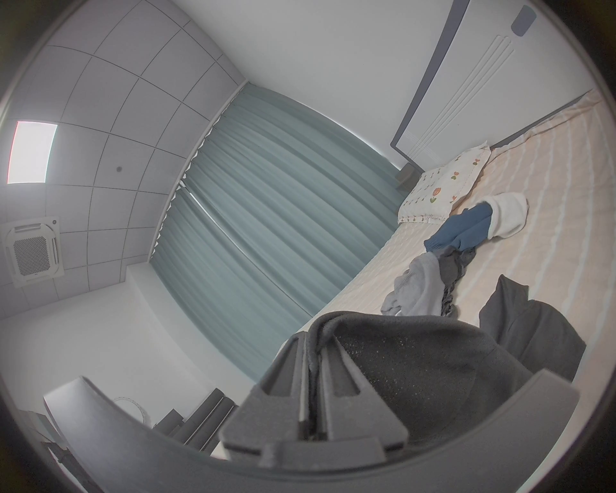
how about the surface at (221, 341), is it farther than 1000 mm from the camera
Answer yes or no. yes
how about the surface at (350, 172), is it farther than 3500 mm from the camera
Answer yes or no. no
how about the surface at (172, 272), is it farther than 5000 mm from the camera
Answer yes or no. no
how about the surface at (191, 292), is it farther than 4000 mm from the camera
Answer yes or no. no
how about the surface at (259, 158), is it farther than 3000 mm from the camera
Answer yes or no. no
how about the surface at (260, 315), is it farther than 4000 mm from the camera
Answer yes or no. no
